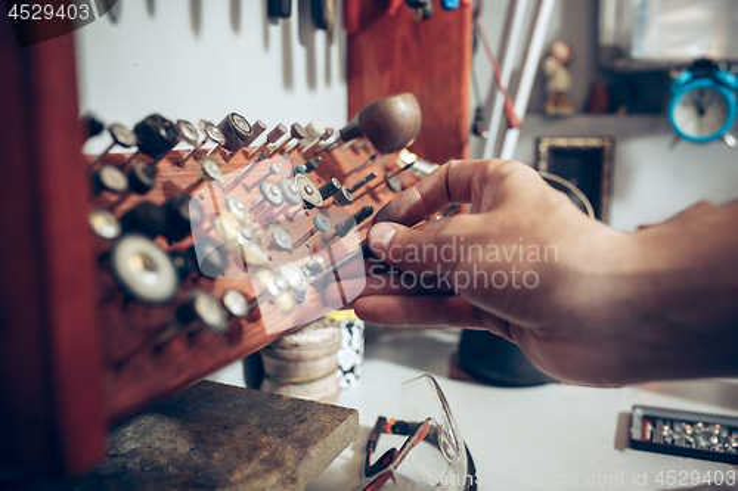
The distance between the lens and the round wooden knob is 0.330 m.
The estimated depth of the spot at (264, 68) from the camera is 0.389 m.
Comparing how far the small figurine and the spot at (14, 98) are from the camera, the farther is the small figurine.
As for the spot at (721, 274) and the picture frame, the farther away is the picture frame.
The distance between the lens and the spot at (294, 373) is 0.378 m.
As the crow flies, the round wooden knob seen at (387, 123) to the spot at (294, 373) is 0.188 m.
